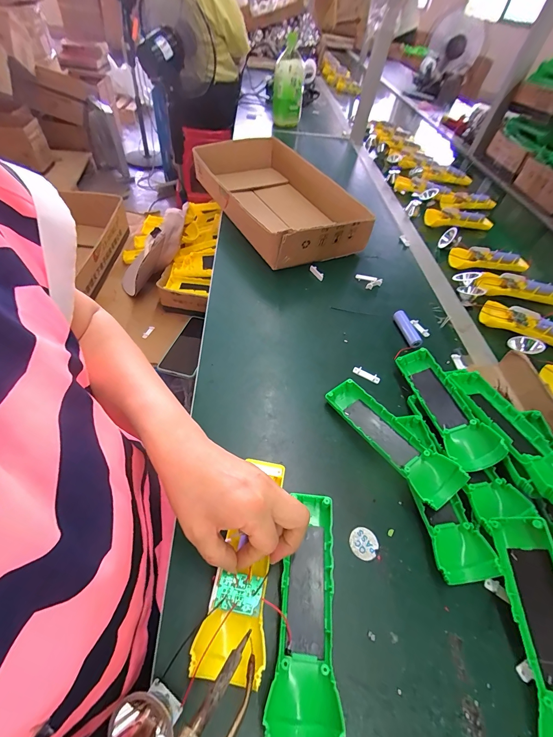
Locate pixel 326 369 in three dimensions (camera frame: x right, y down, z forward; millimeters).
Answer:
(69, 1, 429)

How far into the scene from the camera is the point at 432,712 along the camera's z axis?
0.755ft

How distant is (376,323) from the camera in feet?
1.62

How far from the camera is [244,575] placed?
9.87 inches

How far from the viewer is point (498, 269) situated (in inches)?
25.00

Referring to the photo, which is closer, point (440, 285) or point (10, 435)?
point (10, 435)

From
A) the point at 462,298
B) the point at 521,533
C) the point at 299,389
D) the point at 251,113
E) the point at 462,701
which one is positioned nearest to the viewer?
the point at 462,701

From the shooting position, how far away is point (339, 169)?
100.1cm

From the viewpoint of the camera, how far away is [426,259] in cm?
63.8

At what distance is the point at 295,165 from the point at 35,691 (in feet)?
2.93

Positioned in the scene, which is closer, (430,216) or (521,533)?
(521,533)

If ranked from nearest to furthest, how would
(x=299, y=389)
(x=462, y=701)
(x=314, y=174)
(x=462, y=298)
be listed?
(x=462, y=701), (x=299, y=389), (x=462, y=298), (x=314, y=174)

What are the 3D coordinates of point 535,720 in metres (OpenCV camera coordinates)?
(0.193, 0.262, 0.231)

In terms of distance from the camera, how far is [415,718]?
22.7 cm

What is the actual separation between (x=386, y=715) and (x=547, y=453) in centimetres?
26.6

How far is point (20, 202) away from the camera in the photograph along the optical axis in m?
0.21

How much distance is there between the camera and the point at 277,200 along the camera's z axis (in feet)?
2.42

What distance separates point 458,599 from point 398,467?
4.62 inches

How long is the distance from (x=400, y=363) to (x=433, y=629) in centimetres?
27.8

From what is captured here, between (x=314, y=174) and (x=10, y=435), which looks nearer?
(x=10, y=435)

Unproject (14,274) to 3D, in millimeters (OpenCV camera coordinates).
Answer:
(-158, -57, 187)

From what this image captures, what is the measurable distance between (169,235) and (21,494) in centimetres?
64.1

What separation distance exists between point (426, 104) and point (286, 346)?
226.7cm
